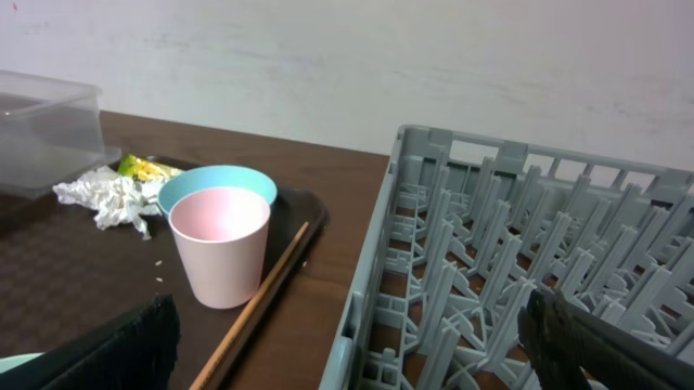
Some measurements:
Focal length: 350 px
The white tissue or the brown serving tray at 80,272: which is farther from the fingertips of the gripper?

The white tissue

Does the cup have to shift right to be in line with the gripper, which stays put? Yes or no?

Yes

